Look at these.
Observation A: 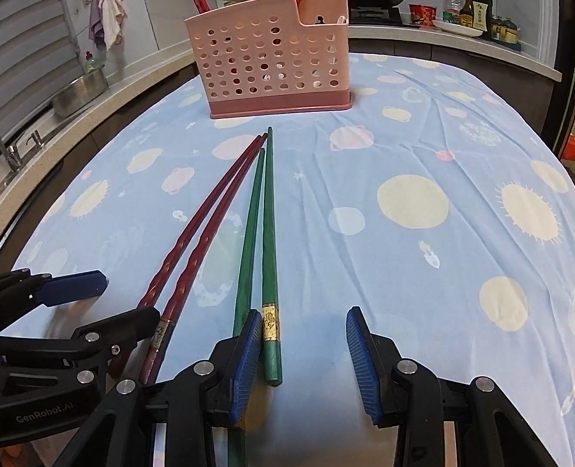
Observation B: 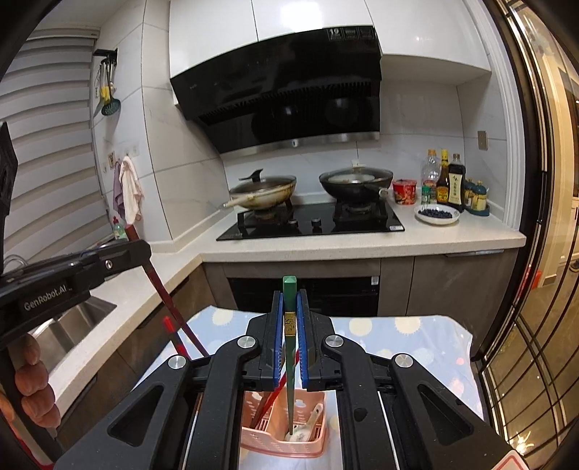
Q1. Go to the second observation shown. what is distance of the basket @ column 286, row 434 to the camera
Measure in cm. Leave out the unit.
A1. 23

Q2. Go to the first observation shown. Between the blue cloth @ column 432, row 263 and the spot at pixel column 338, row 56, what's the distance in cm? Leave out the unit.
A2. 24

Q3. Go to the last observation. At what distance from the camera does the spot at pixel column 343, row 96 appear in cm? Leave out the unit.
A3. 84

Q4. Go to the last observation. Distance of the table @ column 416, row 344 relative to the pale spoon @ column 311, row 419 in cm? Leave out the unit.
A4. 29

